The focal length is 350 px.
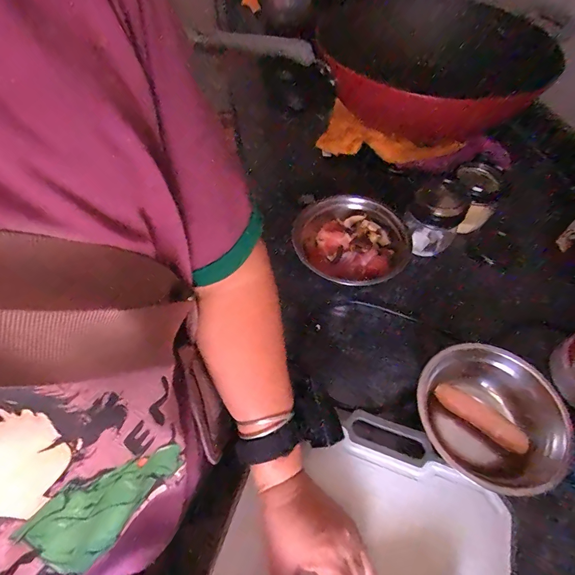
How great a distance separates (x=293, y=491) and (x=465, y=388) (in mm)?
222

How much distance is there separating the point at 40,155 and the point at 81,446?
0.115m

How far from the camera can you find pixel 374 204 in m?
0.522

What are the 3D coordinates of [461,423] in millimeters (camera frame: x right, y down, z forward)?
(196, 154, 397)

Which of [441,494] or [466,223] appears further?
[466,223]

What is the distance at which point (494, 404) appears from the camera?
38.3 cm

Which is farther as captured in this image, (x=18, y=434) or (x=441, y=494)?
(x=441, y=494)

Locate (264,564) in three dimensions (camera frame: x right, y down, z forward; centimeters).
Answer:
(-2.3, 28.3, 35.8)

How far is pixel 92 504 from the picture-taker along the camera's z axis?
17.2cm

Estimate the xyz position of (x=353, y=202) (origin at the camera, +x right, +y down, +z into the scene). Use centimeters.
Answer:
(10.1, -13.0, 53.5)

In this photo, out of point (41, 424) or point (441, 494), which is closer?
point (41, 424)

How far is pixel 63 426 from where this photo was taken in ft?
0.454

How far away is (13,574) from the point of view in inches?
6.11

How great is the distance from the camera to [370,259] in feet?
1.596

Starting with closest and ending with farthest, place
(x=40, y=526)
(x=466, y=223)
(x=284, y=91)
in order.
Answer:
(x=40, y=526) < (x=466, y=223) < (x=284, y=91)

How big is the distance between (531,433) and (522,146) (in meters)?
0.332

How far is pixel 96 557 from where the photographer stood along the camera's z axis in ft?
0.705

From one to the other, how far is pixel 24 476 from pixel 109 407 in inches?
1.40

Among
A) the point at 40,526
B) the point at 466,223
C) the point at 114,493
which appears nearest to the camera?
the point at 40,526

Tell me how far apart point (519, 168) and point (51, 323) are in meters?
0.548

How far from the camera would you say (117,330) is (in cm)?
15.4

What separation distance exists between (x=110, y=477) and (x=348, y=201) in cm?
46.5

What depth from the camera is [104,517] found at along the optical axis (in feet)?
0.627
